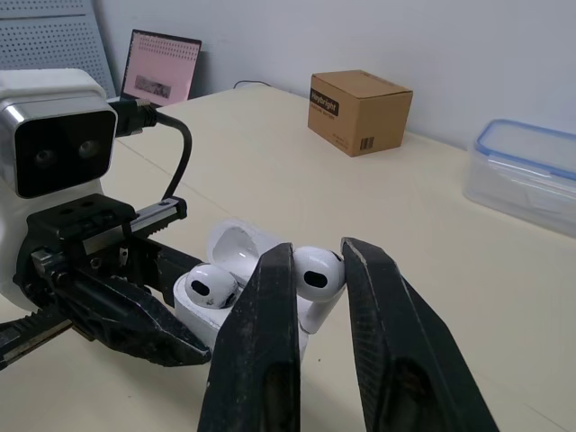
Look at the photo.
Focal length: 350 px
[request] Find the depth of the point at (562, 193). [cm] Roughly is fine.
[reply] 41cm
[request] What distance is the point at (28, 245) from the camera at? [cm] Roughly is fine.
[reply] 15cm
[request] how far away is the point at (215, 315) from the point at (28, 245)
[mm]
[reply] 101mm
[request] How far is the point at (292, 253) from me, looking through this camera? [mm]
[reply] 90mm
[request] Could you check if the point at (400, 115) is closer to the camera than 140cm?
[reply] Yes
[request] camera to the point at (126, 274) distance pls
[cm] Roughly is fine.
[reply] 18cm
